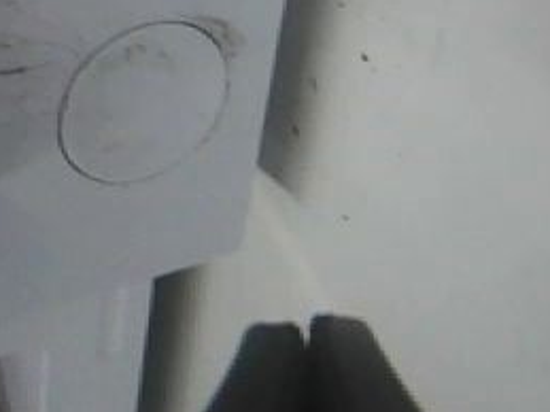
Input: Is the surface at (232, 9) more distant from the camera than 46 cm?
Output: No
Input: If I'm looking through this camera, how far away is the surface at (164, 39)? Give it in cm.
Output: 19.5 cm
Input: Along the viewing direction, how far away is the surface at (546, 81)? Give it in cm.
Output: 17.9 cm
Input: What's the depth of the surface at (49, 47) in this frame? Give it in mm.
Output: 182 mm
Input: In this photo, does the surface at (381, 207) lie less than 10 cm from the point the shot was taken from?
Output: No
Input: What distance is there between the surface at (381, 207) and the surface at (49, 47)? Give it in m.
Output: 0.080 m
